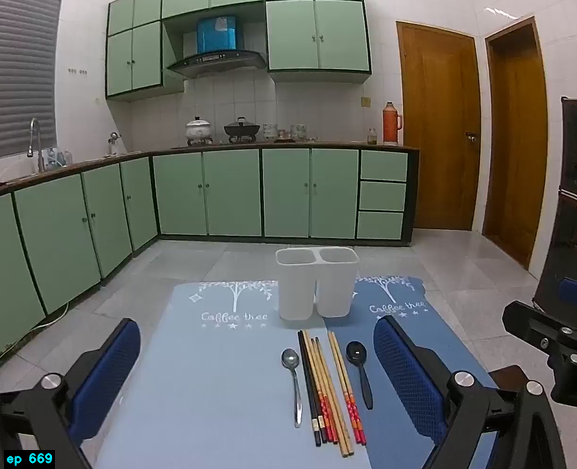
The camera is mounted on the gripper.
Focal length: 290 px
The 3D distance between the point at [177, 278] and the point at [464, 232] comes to 2.69 metres.
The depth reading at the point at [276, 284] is 0.68 metres.
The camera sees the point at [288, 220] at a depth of 2.25 metres.
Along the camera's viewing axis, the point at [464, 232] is 2.60 metres out.
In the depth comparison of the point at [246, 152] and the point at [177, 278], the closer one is the point at [177, 278].
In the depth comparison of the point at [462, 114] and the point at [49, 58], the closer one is the point at [49, 58].
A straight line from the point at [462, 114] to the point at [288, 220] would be 2.05 metres long.
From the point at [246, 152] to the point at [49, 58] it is 1.81 metres.
